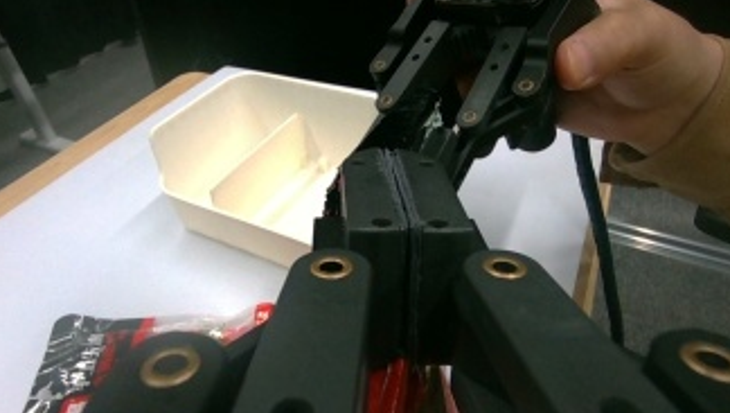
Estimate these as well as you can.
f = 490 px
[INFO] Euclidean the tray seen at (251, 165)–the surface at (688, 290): 1.204 metres
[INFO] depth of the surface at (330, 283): 0.073 metres
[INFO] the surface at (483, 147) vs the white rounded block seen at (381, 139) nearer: Not in this picture
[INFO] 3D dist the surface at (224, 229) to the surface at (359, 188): 0.313 metres
